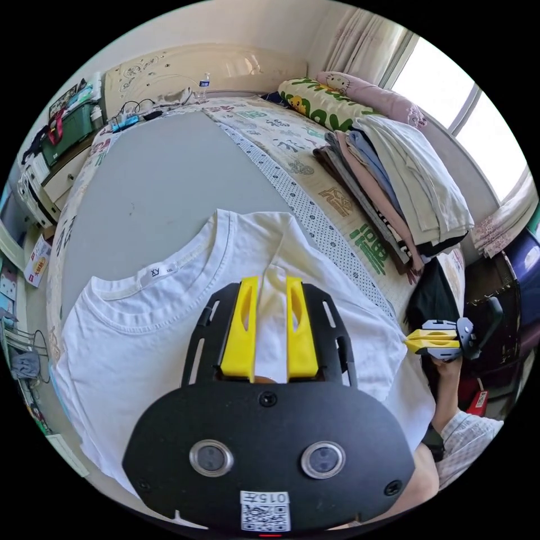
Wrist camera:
Q: How far away from the viewer does pixel 293,284 sit?
A. 11.2cm B. 16.1cm C. 5.4cm D. 7.8cm
A: A
Q: How far away from the viewer does pixel 159,356 sit?
A. 24.6cm B. 13.2cm
A: B
Q: How far away from the viewer does pixel 153,157 sit?
A. 13.7cm B. 26.2cm
A: B
Q: How far away from the viewer does pixel 277,316 sit?
A. 3.9cm B. 18.2cm C. 39.6cm D. 8.4cm
A: B
Q: How far away from the viewer does pixel 387,211 sit?
A. 17.0cm B. 26.5cm C. 7.0cm D. 10.9cm
A: B
Q: How far away from the viewer does pixel 336,193 sit?
A. 18.4cm B. 32.2cm C. 98.1cm D. 56.2cm
A: B
Q: the depth at pixel 358,344?
A. 35.1cm B. 19.0cm C. 5.5cm D. 10.3cm
A: B
Q: I'm wondering how far pixel 277,316 is from pixel 293,284.
A. 15.6cm B. 8.2cm
A: B
